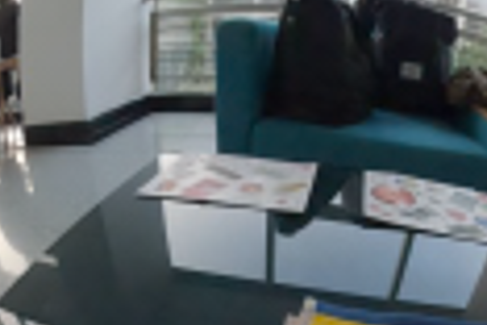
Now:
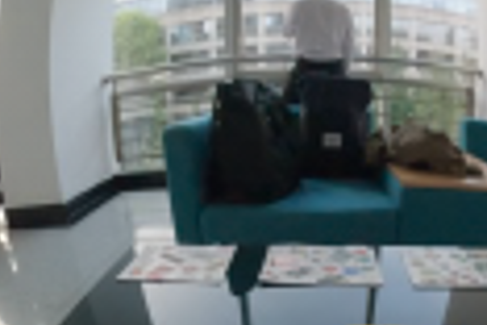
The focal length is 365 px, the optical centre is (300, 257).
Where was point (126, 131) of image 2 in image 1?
[164, 52]
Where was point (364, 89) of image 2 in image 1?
[447, 25]
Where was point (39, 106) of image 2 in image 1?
[71, 19]
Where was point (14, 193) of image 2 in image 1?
[35, 110]
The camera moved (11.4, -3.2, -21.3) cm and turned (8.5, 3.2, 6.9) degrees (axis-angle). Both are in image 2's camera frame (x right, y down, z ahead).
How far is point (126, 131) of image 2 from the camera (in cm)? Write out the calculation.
Match in image 1: (164, 52)
Lens distortion: too large to triangulate
Estimated depth ≈ 296.5 cm
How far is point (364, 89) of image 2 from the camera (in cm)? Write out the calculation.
Match in image 1: (447, 25)
Lens distortion: too large to triangulate
Estimated depth ≈ 136.3 cm
